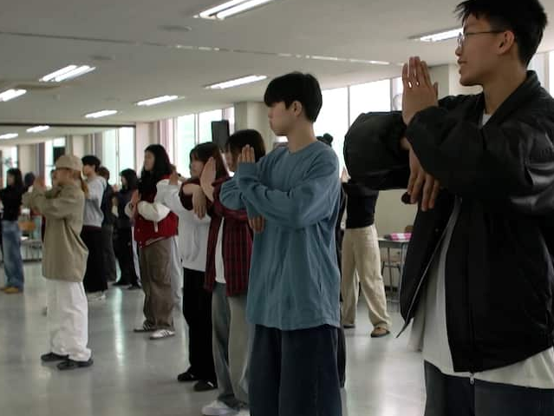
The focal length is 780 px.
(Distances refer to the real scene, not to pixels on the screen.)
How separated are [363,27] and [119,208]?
192 inches

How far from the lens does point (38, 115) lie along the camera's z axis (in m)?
16.0

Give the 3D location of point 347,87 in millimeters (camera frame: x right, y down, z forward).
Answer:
(1141, -1946, 12549)

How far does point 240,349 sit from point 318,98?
1.72m

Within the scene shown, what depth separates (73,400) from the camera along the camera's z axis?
5210mm

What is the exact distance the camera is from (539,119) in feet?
5.13

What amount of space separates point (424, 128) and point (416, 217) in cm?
29

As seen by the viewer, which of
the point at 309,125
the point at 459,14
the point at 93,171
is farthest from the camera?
the point at 93,171

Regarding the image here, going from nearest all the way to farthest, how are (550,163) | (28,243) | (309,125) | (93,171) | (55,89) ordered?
(550,163), (309,125), (93,171), (55,89), (28,243)

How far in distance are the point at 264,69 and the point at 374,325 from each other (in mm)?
4443

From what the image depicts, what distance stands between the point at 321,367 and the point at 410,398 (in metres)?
2.09

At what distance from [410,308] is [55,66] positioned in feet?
29.9

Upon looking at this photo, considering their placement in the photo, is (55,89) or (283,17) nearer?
(283,17)

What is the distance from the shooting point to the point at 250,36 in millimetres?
8193

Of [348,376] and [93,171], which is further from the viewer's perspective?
[93,171]

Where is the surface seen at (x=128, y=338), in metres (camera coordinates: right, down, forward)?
(-1.37, 1.21, 7.39)

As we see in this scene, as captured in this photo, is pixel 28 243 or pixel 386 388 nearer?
pixel 386 388

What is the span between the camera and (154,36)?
8184 mm

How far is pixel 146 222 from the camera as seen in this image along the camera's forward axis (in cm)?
725

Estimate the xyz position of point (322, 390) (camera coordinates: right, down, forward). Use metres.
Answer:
(0.18, 0.72, 3.05)

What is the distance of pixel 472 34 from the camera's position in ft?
5.62

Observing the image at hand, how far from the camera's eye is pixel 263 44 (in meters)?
8.69

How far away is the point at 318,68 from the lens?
10.4 m
